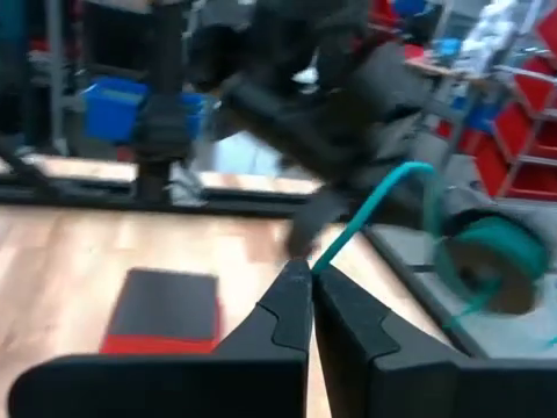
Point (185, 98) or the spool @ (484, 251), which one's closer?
The spool @ (484, 251).
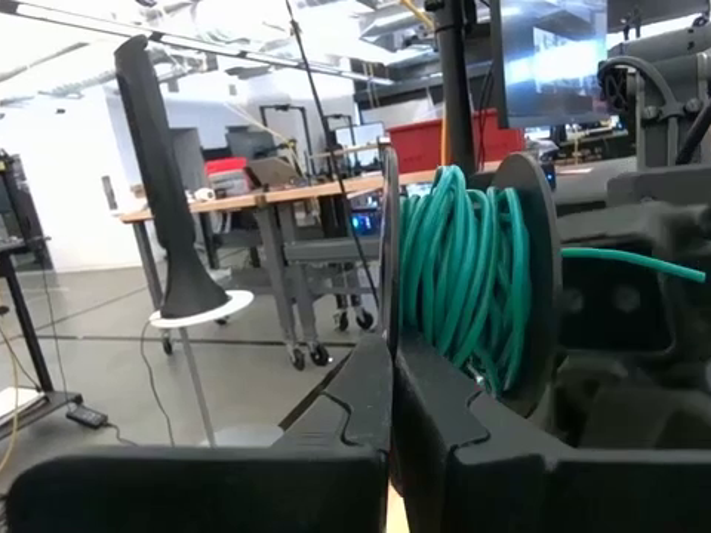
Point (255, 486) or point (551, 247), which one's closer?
Point (255, 486).
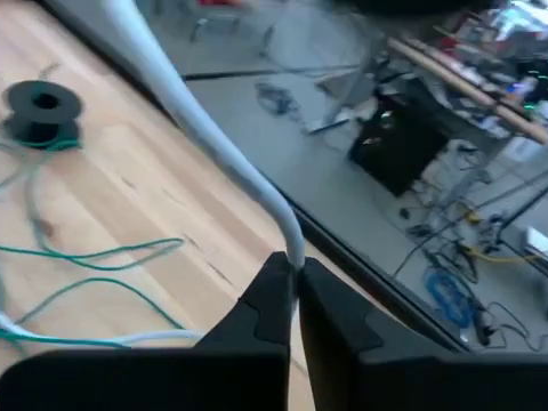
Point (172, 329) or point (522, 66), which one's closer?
Point (172, 329).
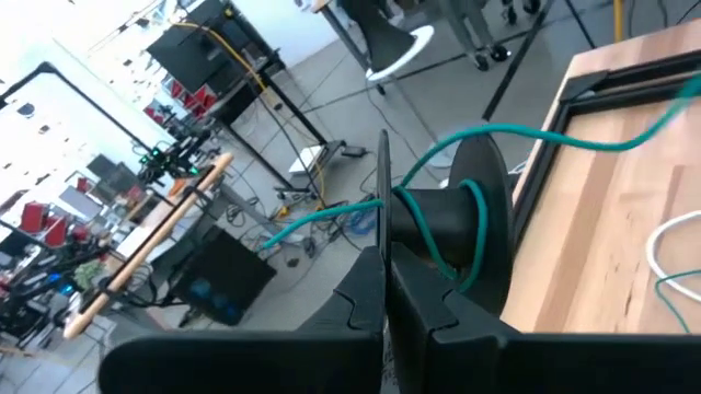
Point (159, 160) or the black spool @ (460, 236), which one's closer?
The black spool @ (460, 236).
